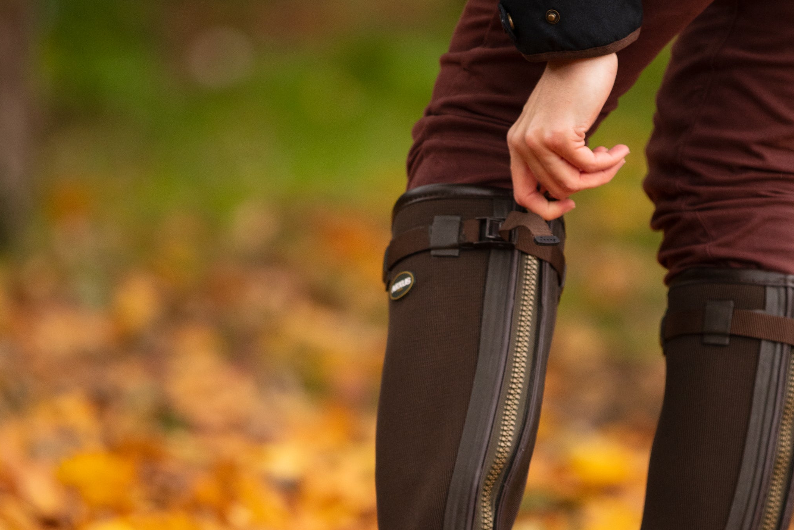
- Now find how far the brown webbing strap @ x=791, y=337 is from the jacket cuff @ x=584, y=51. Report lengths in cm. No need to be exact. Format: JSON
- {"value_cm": 28}
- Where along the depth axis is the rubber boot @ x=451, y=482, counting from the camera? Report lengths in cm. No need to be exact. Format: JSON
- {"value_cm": 128}
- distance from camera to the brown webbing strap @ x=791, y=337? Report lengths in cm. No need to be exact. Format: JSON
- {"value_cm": 136}
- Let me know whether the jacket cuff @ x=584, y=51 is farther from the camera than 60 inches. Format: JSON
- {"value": false}
